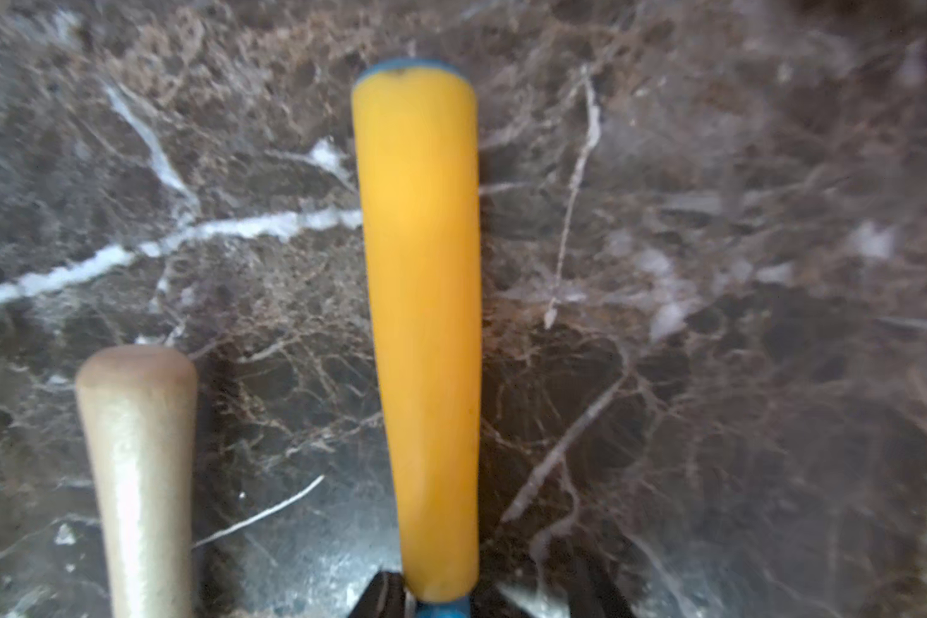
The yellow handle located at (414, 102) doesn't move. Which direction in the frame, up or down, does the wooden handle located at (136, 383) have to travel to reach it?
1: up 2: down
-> 1: up
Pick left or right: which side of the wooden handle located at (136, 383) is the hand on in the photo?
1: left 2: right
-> 2: right
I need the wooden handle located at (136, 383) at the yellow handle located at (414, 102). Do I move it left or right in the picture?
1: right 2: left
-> 1: right
